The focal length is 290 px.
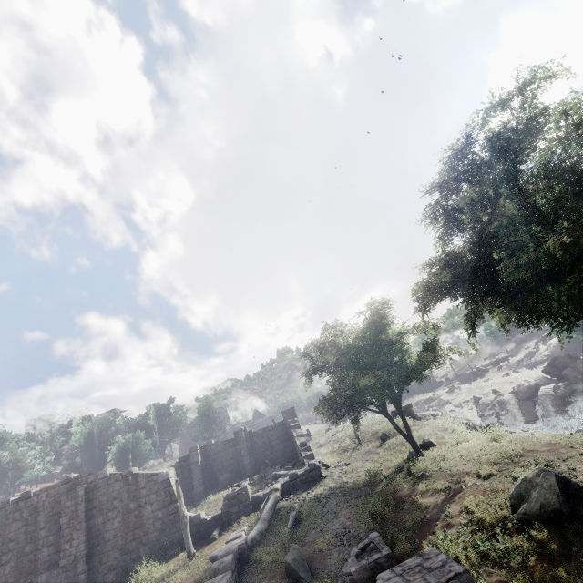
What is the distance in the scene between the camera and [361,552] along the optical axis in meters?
9.62

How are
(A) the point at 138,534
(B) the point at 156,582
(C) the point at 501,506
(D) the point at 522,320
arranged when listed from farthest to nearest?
(A) the point at 138,534 > (B) the point at 156,582 > (D) the point at 522,320 > (C) the point at 501,506

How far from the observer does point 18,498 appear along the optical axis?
58.2ft

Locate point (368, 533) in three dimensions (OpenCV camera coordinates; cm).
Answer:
(289, 907, 1093)

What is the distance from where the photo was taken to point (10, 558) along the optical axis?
16438 mm

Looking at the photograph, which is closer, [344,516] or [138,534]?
[344,516]

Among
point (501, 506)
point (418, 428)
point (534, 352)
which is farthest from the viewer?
point (534, 352)

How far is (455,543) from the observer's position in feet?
25.5

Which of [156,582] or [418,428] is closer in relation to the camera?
[156,582]

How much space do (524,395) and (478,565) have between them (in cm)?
4482

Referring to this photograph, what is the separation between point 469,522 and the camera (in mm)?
9047

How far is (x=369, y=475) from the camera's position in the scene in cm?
1556

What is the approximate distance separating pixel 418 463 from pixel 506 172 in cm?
1323

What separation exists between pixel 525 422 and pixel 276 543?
43.2m

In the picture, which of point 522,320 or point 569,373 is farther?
point 569,373

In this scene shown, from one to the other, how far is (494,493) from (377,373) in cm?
697

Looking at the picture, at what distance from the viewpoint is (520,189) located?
35.6ft

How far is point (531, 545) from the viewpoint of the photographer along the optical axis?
7160 mm

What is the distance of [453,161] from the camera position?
40.3 ft

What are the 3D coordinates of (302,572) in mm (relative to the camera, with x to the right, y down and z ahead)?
(392, 9671, 10031)

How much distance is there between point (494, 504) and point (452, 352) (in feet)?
30.5

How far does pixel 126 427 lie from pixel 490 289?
218 ft

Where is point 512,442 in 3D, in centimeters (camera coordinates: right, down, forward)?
(1072, 732, 1415)
